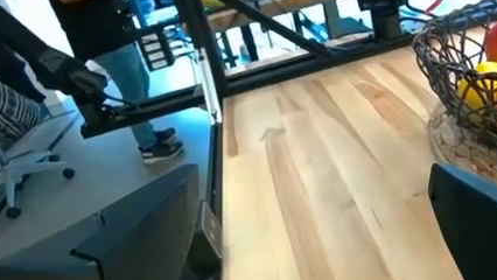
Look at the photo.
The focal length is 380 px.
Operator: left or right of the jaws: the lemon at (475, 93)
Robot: Right
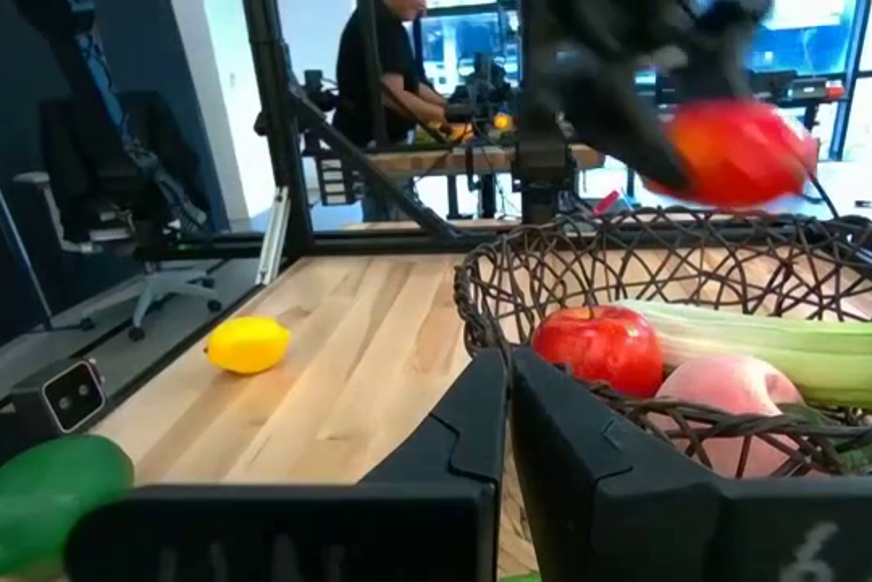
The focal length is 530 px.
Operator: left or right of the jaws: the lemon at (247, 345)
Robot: Left
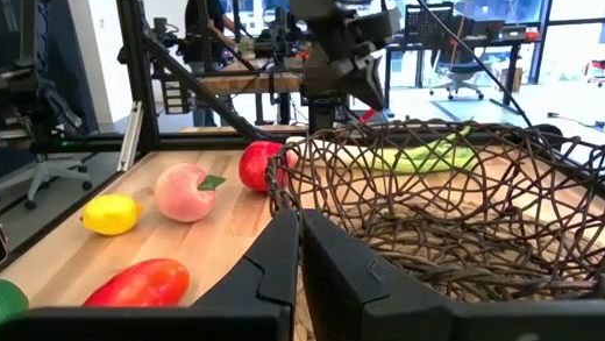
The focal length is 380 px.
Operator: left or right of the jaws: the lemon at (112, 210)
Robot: Left
